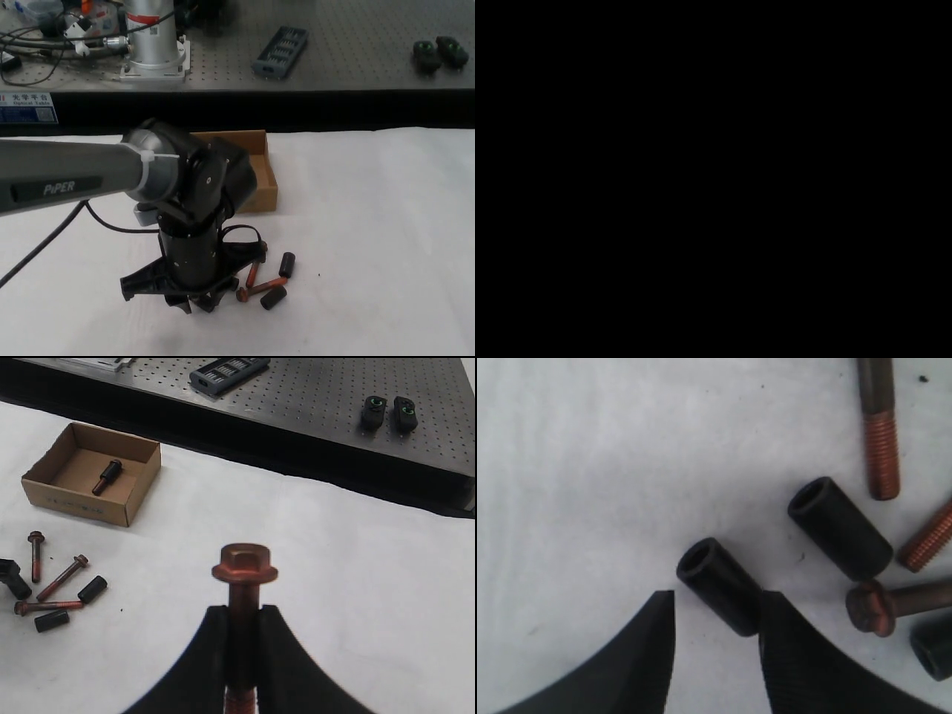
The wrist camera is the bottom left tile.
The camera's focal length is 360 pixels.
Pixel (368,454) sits 65.0 centimeters from the camera.
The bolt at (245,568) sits 10.5 centimeters from the camera.
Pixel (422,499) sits 68.0 centimeters from the camera.
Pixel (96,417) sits 71.7 centimeters from the camera.
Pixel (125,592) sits 47.4 centimeters from the camera.
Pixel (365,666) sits 45.8 centimeters from the camera.
